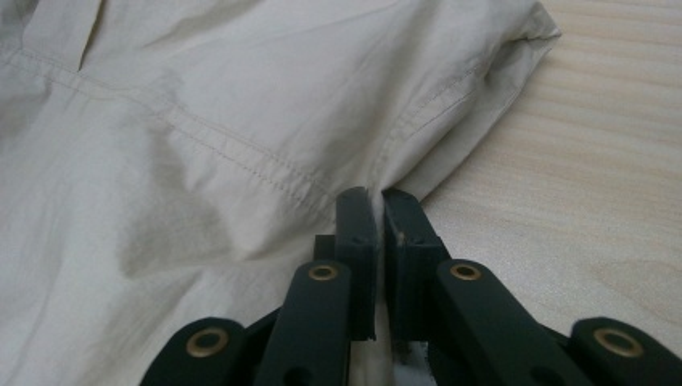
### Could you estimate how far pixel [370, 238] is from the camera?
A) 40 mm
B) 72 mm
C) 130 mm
B)

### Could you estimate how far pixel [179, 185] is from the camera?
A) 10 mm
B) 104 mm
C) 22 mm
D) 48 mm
B)

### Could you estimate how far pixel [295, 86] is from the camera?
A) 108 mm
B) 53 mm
A)

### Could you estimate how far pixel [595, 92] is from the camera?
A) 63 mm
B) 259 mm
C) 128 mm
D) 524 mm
C)

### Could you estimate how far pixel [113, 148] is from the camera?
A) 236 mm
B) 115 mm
B)

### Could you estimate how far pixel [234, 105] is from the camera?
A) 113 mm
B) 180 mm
A)

